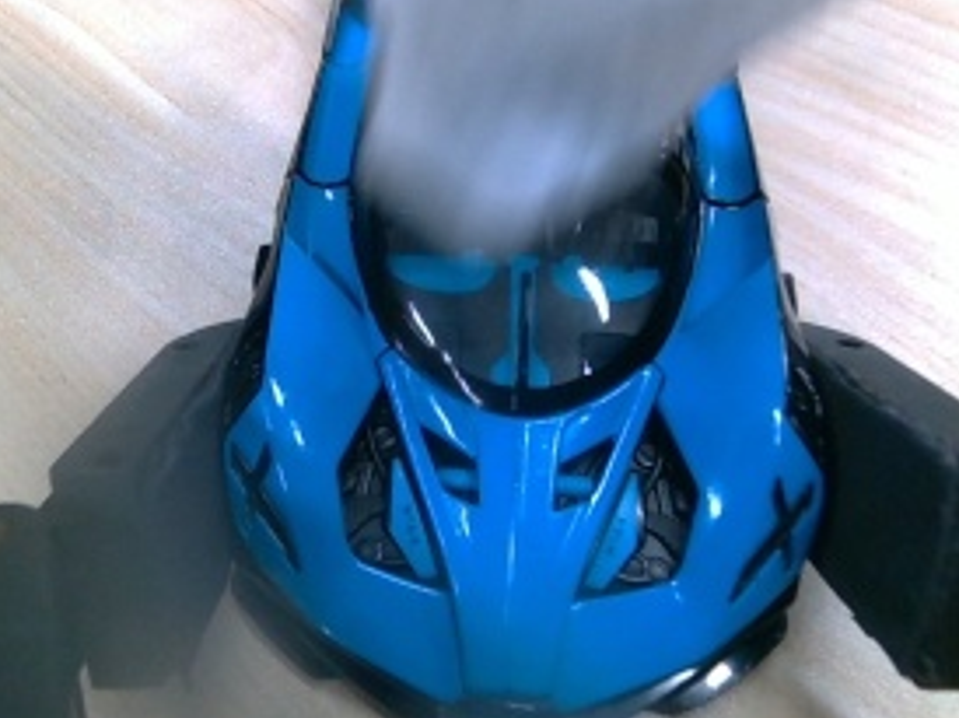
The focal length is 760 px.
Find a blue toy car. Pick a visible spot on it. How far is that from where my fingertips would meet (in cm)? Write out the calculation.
Where the fingertips would meet: pixel (499, 372), depth ≈ 11.2 cm
Blue toy car: pixel (526, 478), depth ≈ 7.1 cm
Ahead = object depth − fingertip depth = 7.1 − 11.2 = -4.1 cm
Right of the fingertips ≈ -0.1 cm
Down from the fingertips ≈ 0.8 cm
Total distance = √(ahead² + right² + down²) = √((-4.1)² + (-0.1)² + 0.8²) = 4.2 cm
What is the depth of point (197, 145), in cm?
13.7
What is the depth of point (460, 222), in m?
0.082
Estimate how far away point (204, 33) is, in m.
0.152
